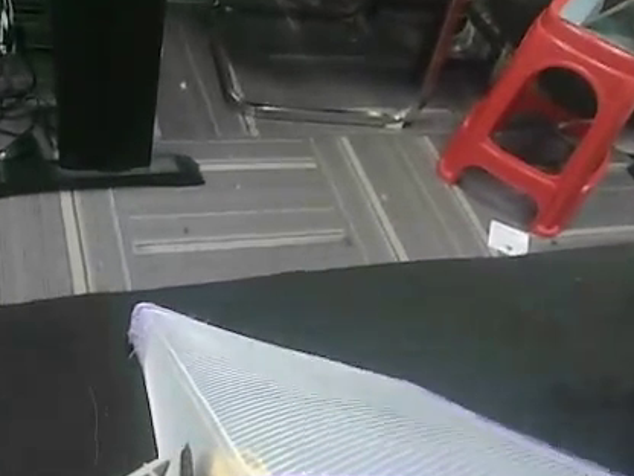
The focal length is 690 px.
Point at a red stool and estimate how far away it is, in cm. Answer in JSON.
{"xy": [621, 78], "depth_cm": 131.3}
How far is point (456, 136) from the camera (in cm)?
156.5
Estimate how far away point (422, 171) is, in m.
1.569
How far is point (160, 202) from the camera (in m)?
1.347
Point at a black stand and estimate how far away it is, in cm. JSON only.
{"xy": [108, 28], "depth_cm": 107.9}
